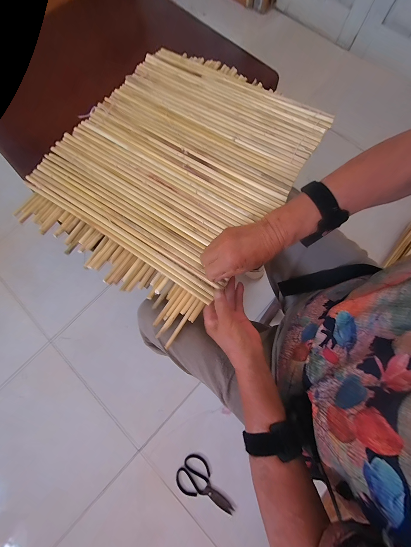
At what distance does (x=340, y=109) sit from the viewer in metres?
1.040

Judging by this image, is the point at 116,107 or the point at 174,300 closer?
the point at 174,300

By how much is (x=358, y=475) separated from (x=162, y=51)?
766mm

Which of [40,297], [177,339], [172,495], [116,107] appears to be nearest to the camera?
[177,339]

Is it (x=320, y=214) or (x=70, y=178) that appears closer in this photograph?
(x=320, y=214)

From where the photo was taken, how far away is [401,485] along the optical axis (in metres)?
0.155

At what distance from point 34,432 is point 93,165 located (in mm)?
908

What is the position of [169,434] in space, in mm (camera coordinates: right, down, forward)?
(-119, 538, 700)

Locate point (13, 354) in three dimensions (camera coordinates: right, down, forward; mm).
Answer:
(-762, 321, 834)

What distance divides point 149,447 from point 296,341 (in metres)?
0.674

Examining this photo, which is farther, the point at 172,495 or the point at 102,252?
the point at 172,495

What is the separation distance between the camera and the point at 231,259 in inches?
11.04

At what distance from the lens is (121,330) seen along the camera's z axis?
807 millimetres

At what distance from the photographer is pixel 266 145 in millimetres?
401

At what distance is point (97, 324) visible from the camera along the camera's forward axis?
805mm

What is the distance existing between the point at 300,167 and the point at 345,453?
40.8 centimetres

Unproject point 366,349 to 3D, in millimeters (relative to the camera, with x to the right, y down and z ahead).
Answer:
(170, 80, 222)

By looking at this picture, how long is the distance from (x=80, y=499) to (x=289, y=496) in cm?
79.8

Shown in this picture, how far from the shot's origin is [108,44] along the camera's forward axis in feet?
1.718

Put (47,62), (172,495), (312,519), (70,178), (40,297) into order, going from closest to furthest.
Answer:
(312,519) < (70,178) < (47,62) < (172,495) < (40,297)

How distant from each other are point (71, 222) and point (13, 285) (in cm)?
66.2

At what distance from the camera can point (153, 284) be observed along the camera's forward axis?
360 millimetres

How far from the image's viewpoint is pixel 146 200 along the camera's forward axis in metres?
0.388
